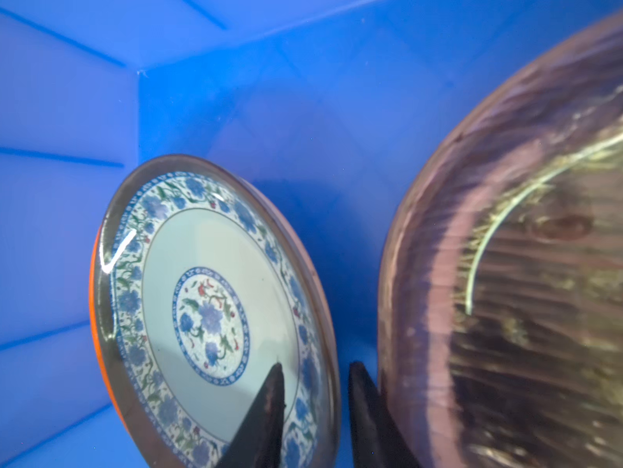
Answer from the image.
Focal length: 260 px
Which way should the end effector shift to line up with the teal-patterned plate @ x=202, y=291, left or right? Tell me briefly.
The teal-patterned plate @ x=202, y=291 is positioned to the gripper's left.

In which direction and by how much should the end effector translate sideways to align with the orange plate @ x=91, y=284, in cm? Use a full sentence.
The arm's lateral step to align the jaws with the orange plate @ x=91, y=284 is 12.7 centimeters left.

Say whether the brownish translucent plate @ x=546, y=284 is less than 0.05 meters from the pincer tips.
no

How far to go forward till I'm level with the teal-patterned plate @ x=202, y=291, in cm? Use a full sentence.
The fingertips would draw even with the teal-patterned plate @ x=202, y=291 after a forward move of 3.9 centimeters.

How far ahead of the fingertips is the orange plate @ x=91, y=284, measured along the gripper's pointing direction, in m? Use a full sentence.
The orange plate @ x=91, y=284 lies ahead of the gripper tips, along the gripper axis, by 0.056 meters.

